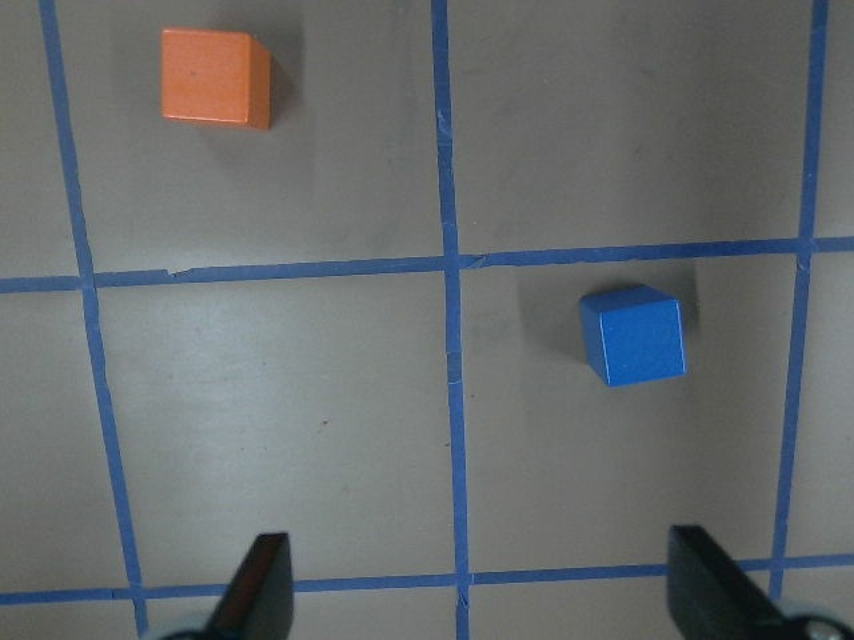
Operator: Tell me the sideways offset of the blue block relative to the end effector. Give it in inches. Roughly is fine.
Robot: Taken left-right from the claw, the blue block is located 4 inches right.
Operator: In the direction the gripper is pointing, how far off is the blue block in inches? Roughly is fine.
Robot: Ignoring sideways offset, the blue block is ahead of the fingertips along the gripper's axis by 9 inches.
